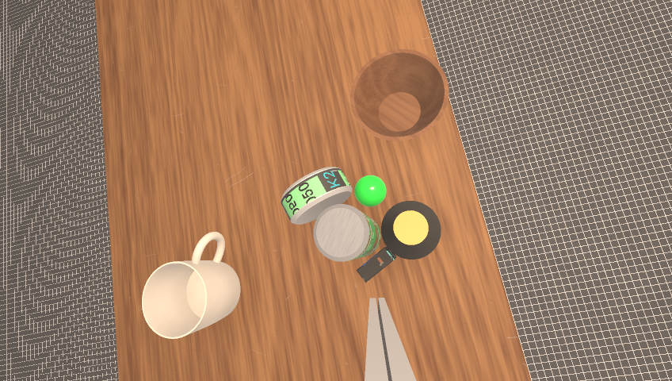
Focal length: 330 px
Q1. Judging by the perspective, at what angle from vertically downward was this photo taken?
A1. 15 degrees

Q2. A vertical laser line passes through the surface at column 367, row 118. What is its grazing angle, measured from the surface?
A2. 25 degrees

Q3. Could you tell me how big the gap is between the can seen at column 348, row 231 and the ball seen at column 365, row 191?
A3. 0.4 inches

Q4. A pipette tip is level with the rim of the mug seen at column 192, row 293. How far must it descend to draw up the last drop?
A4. 3.0 inches

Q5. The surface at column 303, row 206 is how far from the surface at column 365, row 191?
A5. 3.2 inches

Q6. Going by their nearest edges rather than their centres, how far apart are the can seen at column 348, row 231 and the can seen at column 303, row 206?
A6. 0.8 inches

